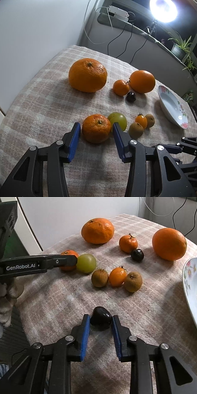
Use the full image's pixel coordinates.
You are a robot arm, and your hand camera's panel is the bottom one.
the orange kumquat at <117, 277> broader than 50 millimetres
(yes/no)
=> no
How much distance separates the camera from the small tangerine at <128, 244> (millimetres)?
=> 181
